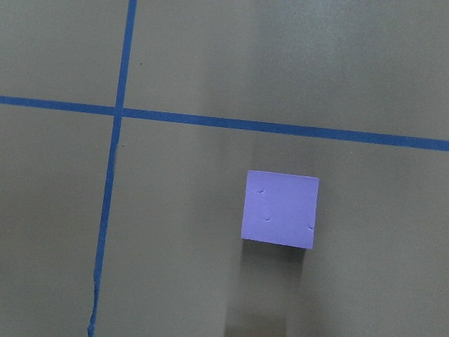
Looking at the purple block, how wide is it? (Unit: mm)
60 mm
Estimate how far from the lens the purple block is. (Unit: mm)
278 mm
